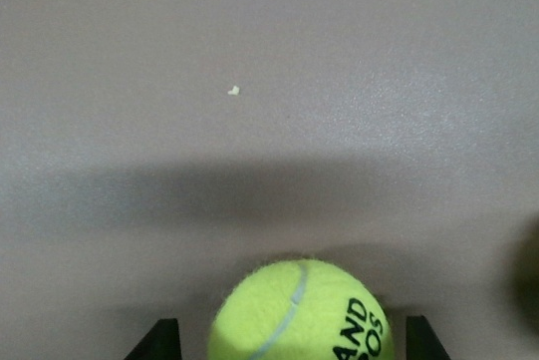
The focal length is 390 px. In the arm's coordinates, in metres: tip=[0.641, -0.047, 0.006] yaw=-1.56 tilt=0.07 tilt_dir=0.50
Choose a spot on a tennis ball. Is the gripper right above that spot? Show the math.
Tennis ball: at (300, 344)
Spot straight below the gripper: (293, 326)
Offset right in the picture ≈ 0.007 m
Offset up in the picture ≈ 0.014 m (measured parallel to the ground, though from here the point appears below the landing spot)
Picture right, in the arm's axes = (cos(yaw), sin(yaw)) = (cos(-1.56), sin(-1.56)) = (0.011, -1.000)
Picture up, in the arm's axes = (-sin(yaw), cos(yaw)) = (1.000, 0.011)
Move = offset right × picture right + offset up × picture up = 0.007 × (0.011, -1.000) + 0.014 × (1.000, 0.011) = (0.014, -0.007) m
Goal = tip + move = (0.641, -0.047) + (0.014, -0.007) = (0.655, -0.054) m
Distance to move = √(0.014² + (-0.007)²) = 0.016 m
Lined up (within 0.02 m)? 0.016 < 0.02, so yes
